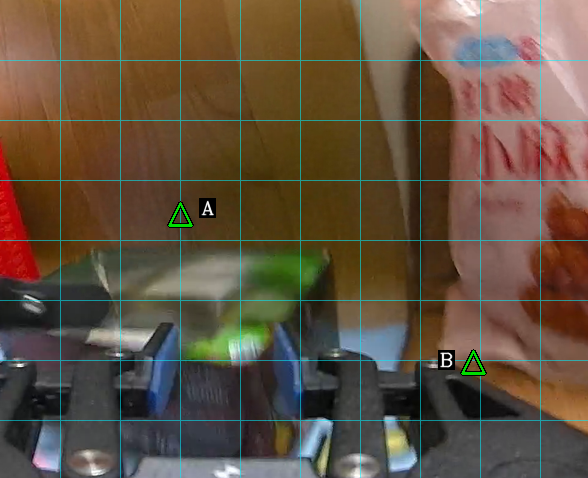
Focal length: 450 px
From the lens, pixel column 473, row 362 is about 26.3 cm away.
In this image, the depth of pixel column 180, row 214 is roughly 38.3 cm.
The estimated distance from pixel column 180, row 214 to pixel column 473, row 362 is 26.4 cm.
